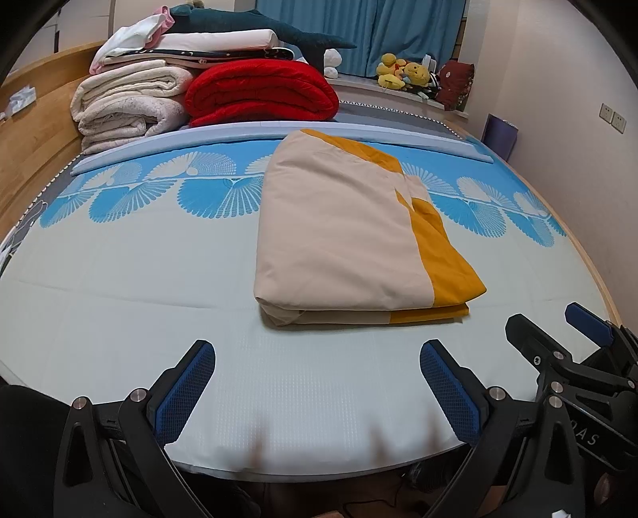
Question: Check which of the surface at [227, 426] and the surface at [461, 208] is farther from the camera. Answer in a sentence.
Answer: My answer is the surface at [461, 208].

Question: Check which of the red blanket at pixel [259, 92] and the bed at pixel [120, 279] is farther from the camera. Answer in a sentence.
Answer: My answer is the red blanket.

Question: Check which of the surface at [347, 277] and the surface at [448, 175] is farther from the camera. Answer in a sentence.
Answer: My answer is the surface at [448, 175].

